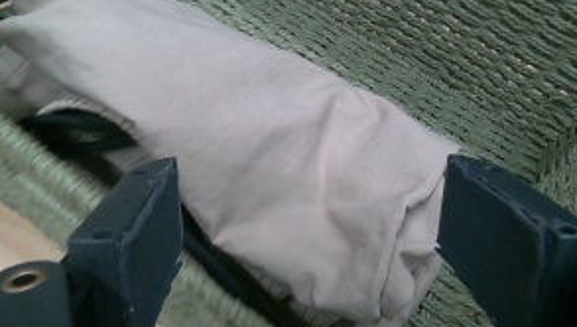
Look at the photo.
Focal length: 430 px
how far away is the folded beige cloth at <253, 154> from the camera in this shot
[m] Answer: 0.202
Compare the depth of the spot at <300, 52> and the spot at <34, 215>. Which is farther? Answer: spot at <300, 52>
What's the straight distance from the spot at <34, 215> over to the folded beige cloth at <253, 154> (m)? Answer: 0.113
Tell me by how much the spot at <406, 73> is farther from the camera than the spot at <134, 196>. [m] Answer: 0.263
